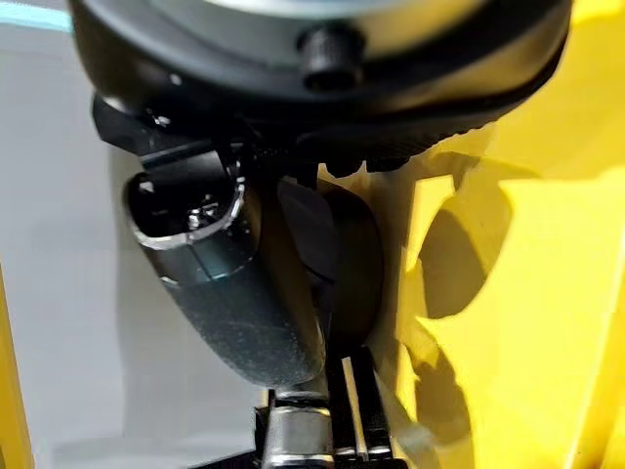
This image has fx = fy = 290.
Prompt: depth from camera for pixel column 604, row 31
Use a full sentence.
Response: In this image, the depth of pixel column 604, row 31 is roughly 80 mm.

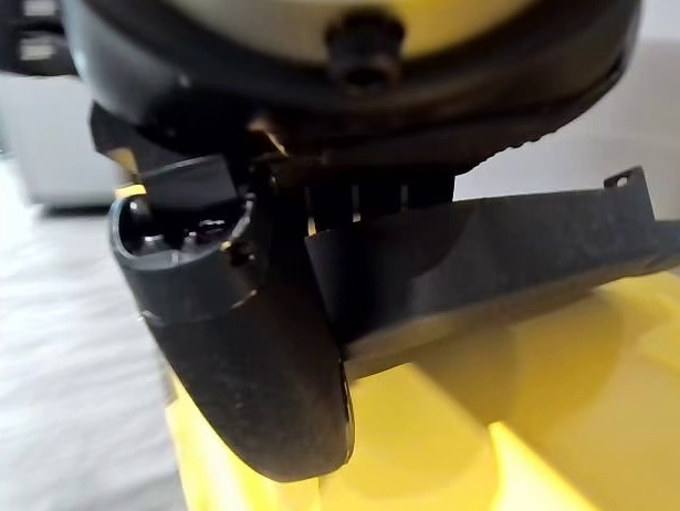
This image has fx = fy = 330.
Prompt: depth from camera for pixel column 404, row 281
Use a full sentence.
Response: In this image, the depth of pixel column 404, row 281 is roughly 85 mm.

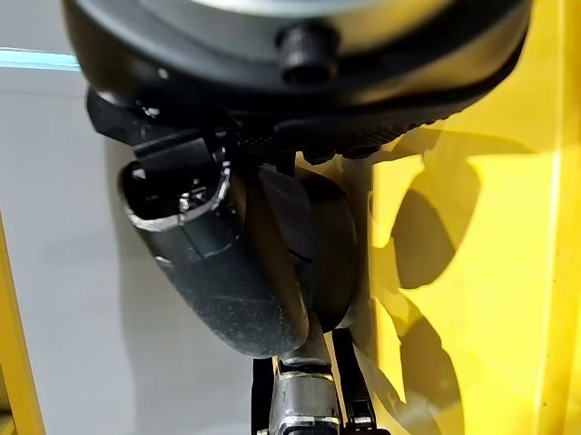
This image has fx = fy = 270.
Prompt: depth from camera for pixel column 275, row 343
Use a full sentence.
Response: In this image, the depth of pixel column 275, row 343 is roughly 88 mm.

